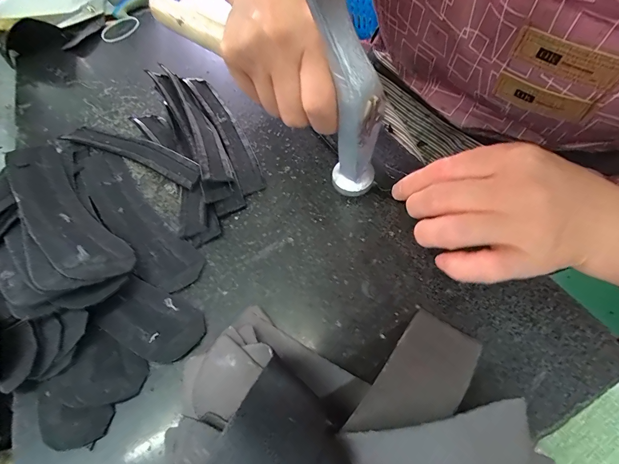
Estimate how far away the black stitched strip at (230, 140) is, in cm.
27.2
